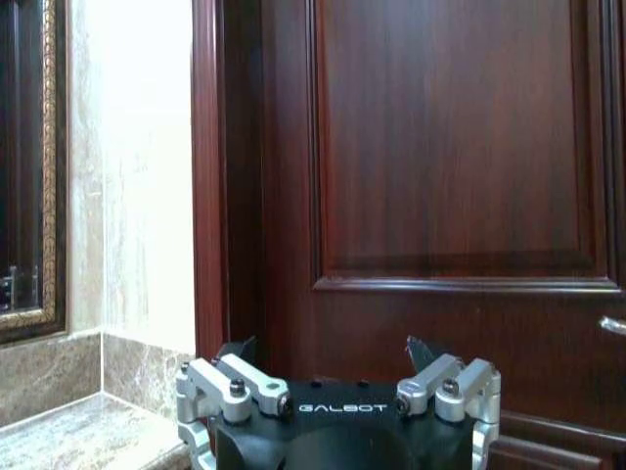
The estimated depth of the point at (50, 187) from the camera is 27.6in.
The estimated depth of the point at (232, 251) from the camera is 23.2in.
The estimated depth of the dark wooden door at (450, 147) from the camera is 18.5in.
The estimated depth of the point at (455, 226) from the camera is 18.4in.
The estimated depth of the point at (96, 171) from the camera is 32.0in.
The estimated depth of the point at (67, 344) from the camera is 28.7in.
